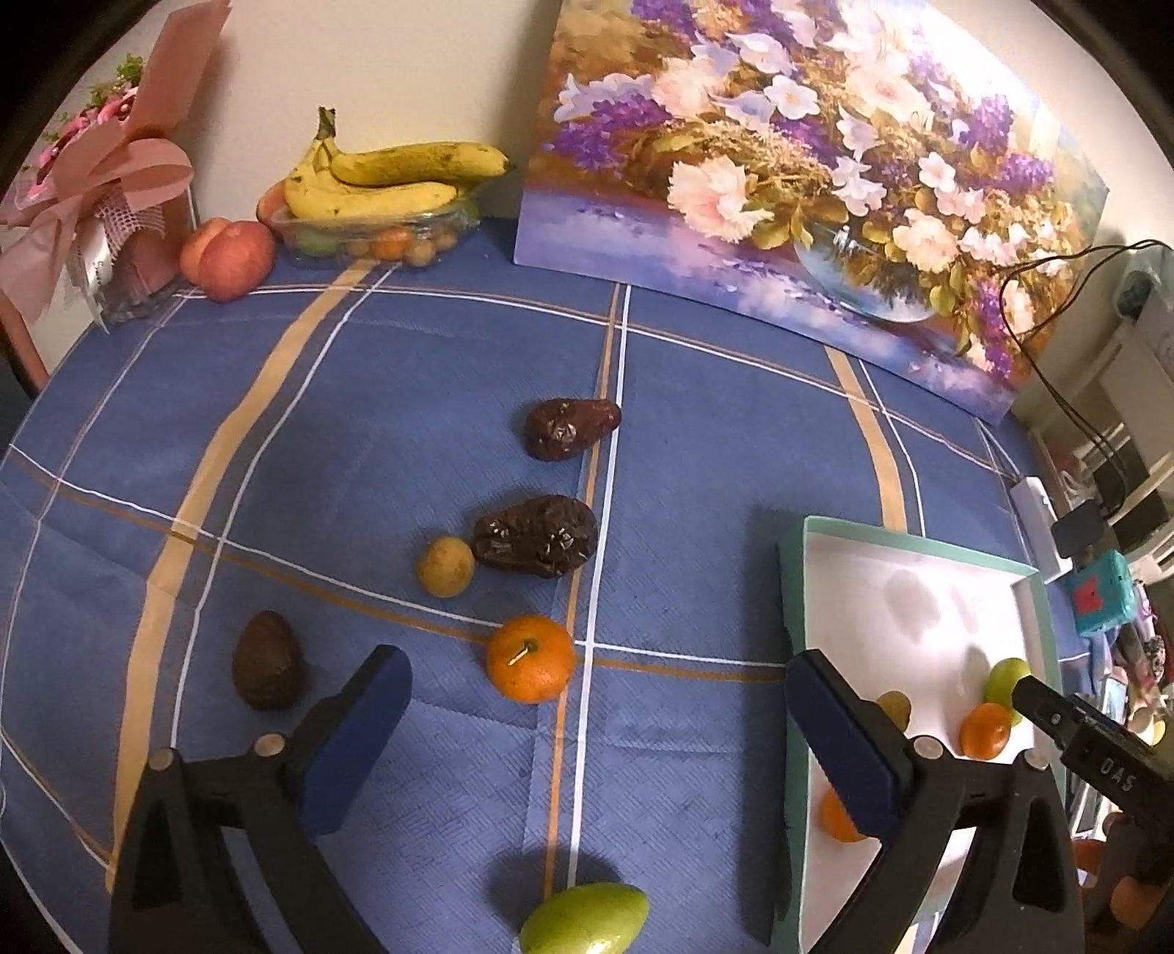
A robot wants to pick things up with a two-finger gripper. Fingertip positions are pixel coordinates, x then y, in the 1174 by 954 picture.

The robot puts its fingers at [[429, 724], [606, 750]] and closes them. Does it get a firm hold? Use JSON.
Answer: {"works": false, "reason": "misses"}

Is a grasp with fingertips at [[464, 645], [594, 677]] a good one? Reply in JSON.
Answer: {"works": true}

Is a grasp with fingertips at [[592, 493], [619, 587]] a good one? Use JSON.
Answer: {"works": false, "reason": "slips"}

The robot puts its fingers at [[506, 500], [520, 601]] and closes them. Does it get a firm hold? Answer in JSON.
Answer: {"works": true}

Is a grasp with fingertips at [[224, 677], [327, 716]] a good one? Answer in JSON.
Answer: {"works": true}

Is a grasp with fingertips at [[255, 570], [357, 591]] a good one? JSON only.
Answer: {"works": false, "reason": "misses"}

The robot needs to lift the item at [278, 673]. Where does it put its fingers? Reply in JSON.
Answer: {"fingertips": [[248, 734], [310, 598]]}

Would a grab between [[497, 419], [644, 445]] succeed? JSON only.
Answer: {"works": true}

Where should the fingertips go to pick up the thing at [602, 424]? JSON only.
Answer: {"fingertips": [[537, 400], [598, 477]]}

